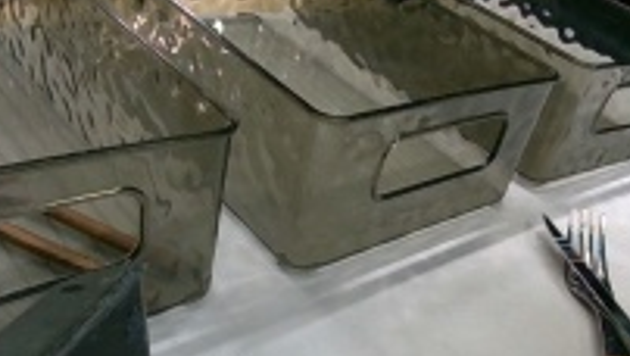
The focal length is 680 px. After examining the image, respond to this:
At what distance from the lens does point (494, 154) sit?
1.094ft

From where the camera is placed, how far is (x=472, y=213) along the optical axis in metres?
0.36

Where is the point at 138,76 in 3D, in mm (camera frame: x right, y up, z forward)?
(-69, 39, 278)

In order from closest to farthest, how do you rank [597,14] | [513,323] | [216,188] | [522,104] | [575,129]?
[216,188] < [513,323] < [522,104] < [575,129] < [597,14]

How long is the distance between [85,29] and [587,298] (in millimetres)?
255

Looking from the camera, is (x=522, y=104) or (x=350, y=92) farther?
(x=350, y=92)

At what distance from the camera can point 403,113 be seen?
0.27 meters

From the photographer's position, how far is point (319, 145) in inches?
9.94

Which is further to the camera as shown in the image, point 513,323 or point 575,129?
point 575,129

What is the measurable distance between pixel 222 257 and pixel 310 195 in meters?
0.05

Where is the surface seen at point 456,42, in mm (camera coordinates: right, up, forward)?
(81, 76, 386)

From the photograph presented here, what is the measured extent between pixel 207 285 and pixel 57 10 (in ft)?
0.51

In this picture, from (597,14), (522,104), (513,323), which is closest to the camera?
(513,323)

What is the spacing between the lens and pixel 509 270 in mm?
319

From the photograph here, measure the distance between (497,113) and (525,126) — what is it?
31 mm

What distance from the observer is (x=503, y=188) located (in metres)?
0.36

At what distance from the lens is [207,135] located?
0.726 feet

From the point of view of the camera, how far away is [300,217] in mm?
272

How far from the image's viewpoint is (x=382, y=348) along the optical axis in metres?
0.26

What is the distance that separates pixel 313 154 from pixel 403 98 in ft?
0.62

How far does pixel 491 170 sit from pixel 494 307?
0.08 metres

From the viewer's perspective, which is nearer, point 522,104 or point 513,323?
point 513,323

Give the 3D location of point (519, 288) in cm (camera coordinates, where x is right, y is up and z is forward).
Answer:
(9.6, -5.2, 30.8)
